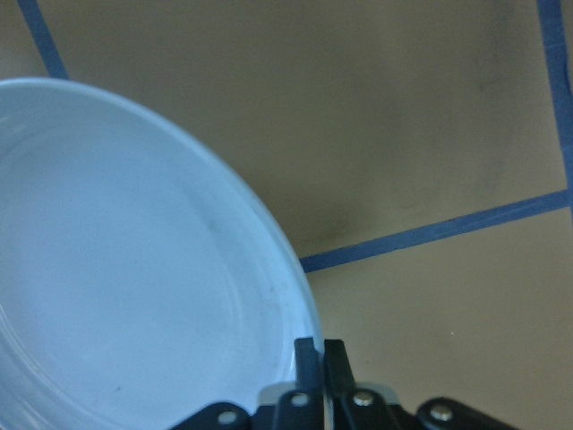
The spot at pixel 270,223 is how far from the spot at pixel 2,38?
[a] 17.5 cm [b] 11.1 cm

[a]

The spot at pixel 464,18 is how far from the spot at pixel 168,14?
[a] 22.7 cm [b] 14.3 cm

[b]

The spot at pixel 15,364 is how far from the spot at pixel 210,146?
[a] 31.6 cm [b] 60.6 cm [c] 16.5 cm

[c]

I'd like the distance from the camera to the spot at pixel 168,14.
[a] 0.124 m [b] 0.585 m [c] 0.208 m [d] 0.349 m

[c]

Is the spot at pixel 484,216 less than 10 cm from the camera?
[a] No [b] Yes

[a]

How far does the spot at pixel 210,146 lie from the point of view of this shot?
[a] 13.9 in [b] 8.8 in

[b]

